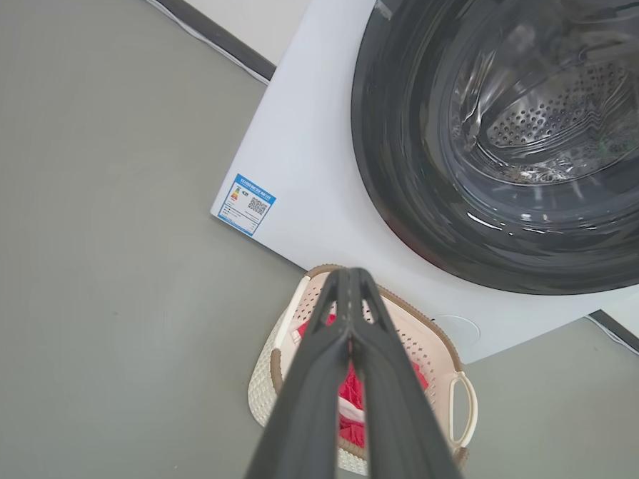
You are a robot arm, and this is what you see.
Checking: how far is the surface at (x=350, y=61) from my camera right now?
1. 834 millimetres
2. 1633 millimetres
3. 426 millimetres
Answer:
3
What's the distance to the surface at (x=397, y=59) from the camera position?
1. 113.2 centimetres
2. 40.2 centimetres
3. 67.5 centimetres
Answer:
2
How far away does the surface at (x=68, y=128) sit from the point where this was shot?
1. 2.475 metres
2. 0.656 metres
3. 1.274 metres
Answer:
2
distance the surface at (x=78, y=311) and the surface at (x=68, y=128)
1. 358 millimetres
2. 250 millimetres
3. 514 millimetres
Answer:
1
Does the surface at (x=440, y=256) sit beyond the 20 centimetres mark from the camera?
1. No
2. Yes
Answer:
2
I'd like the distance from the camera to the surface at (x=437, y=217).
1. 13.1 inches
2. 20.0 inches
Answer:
2
